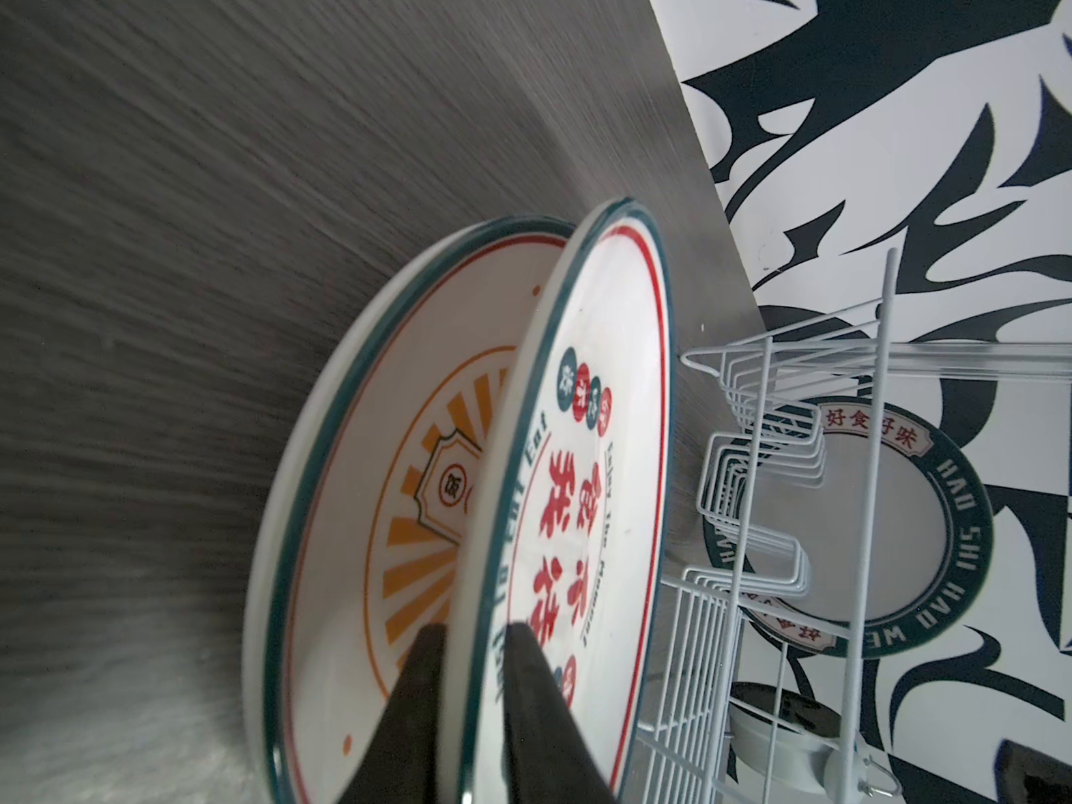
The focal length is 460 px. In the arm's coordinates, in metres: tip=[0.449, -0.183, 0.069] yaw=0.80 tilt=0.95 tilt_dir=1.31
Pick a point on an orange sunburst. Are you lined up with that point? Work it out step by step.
Orange sunburst: pixel (410, 510)
Spot straight below the gripper: (364, 599)
Error right in the picture ~ 0.017 m
Error up in the picture ~ 0.017 m
Picture right, in the arm's axes = (cos(yaw), sin(yaw)) = (cos(0.80), sin(0.80)) = (0.697, 0.717)
Picture up, in the arm's axes = (-sin(yaw), cos(yaw)) = (-0.717, 0.697)
Move = error right * picture right + error up * picture up = 0.017 * (0.697, 0.717) + 0.017 * (-0.717, 0.697) = (0.000, 0.024) m
Goal = tip + move = (0.449, -0.183) + (0.000, 0.024) = (0.449, -0.159) m
Distance to move = sqrt(0.000**2 + 0.024**2) = 0.024 m
Lined up (within 0.02 m)? 0.024 >= 0.02, so no
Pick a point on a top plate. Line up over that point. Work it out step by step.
Top plate: pixel (601, 461)
Spot straight below the gripper: (364, 599)
Error right in the picture ~ 0.097 m
Error up in the picture ~ 0.021 m
Picture right, in the arm's axes = (cos(yaw), sin(yaw)) = (cos(0.80), sin(0.80)) = (0.697, 0.717)
Picture up, in the arm's axes = (-sin(yaw), cos(yaw)) = (-0.717, 0.697)
Move = error right * picture right + error up * picture up = 0.097 * (0.697, 0.717) + 0.021 * (-0.717, 0.697) = (0.053, 0.084) m
Goal = tip + move = (0.449, -0.183) + (0.053, 0.084) = (0.502, -0.099) m
Distance to move = sqrt(0.053**2 + 0.084**2) = 0.099 m
Lined up already (within 0.02 m)? 0.099 >= 0.02, so no
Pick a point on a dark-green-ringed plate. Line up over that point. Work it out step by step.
Dark-green-ringed plate: pixel (935, 531)
Spot straight below the gripper: (364, 599)
Error right in the picture ~ 0.349 m
Error up in the picture ~ -0.048 m, ignoring height (the point only appears above the landing spot because of the viewpoint)
Picture right, in the arm's axes = (cos(yaw), sin(yaw)) = (cos(0.80), sin(0.80)) = (0.697, 0.717)
Picture up, in the arm's axes = (-sin(yaw), cos(yaw)) = (-0.717, 0.697)
Move = error right * picture right + error up * picture up = 0.349 * (0.697, 0.717) + (-0.048) * (-0.717, 0.697) = (0.278, 0.217) m
Goal = tip + move = (0.449, -0.183) + (0.278, 0.217) = (0.727, 0.034) m
Distance to move = sqrt(0.278**2 + 0.217**2) = 0.353 m
Lined up already (within 0.02 m)? 0.353 >= 0.02, so no
